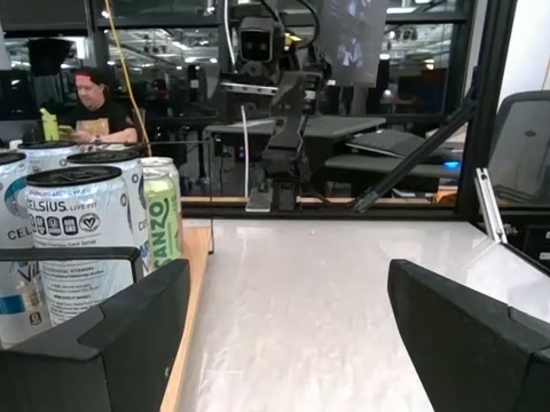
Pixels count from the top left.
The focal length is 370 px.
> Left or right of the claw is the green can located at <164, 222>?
To center on the green can located at <164, 222>, the arm must translate left.
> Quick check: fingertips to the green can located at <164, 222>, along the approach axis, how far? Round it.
Depth-wise, along the approach, the green can located at <164, 222> lies in front of the fingers by 26 cm.
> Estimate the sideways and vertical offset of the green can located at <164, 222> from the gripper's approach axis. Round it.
The in-plane displacement from the gripper axis to the green can located at <164, 222> amounts to 10 cm left and 9 cm down.
